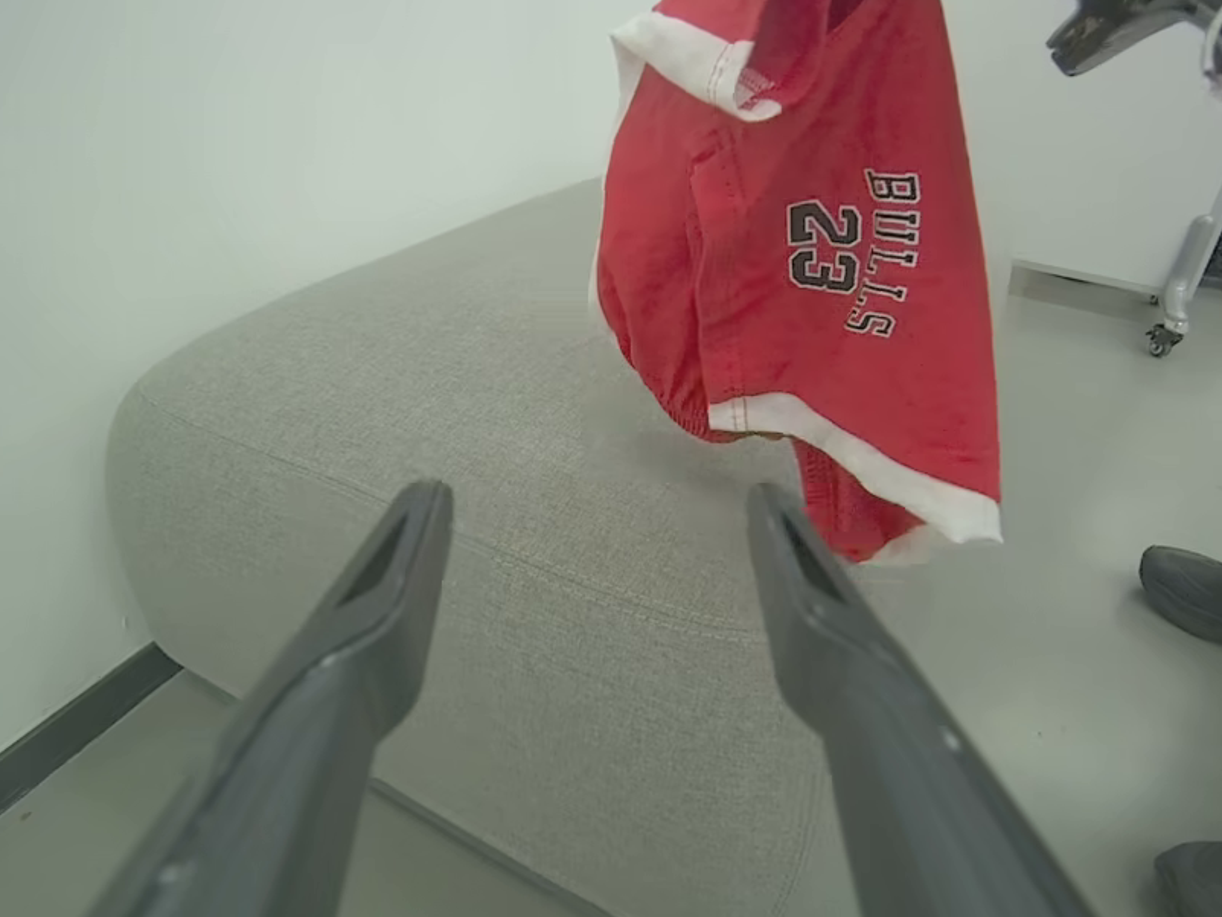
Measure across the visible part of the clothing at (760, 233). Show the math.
True size ≈ 15.7 cm
Opposite edges: (599, 249), (975, 213)
Apparent size = √((975 − 599)² + (249 − 213)²) = 378 px
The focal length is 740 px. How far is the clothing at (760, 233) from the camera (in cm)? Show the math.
Depth = focal length × true size / apparent size = 740 × 15.7 / 378 = 30.7 cm
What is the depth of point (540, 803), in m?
0.420
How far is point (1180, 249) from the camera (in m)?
1.390
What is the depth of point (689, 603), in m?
0.361
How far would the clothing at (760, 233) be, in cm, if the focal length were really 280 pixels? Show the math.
Depth = focal length × true size / apparent size = 280 × 15.7 / 378 = 11.6 cm
